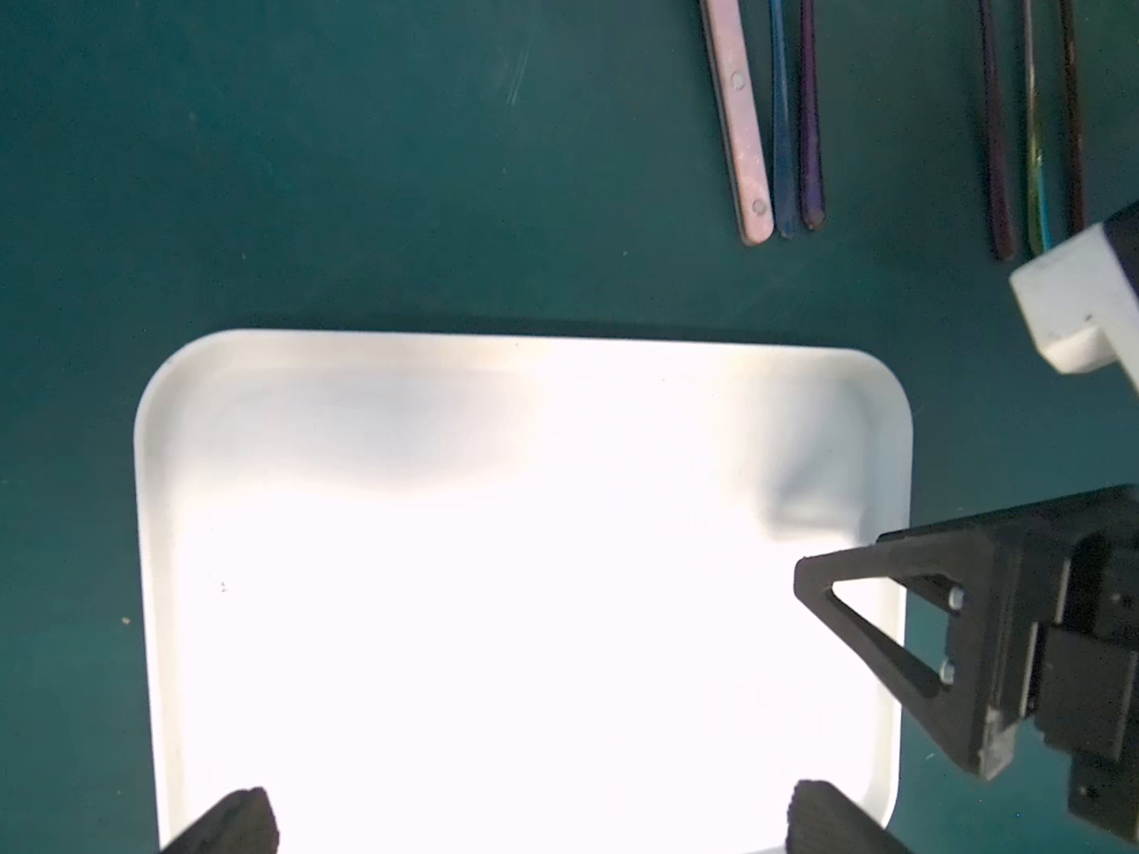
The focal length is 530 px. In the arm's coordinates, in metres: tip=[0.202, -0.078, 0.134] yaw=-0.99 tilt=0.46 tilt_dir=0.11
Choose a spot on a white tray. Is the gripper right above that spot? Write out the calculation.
White tray: at (481, 634)
Where the gripper would land: (465, 595)
Offset right in the picture ≈ 0.007 m
Offset up in the picture ≈ -0.015 m
Picture right, in the arm's axes = (cos(yaw), sin(yaw)) = (cos(-0.99), sin(-0.99)) = (0.549, -0.836)
Picture up, in the arm's axes = (-sin(yaw), cos(yaw)) = (0.836, 0.549)
Move = offset right * picture right + offset up * picture up = 0.007 * (0.549, -0.836) + (-0.015) * (0.836, 0.549) = (-0.009, -0.014) m
Goal = tip + move = (0.202, -0.078) + (-0.009, -0.014) = (0.193, -0.092) m
Distance to move = sqrt((-0.009)^2 + (-0.014)^2) = 0.017 m
Lined up (within 0.02 m)? 0.017 < 0.02, so yes
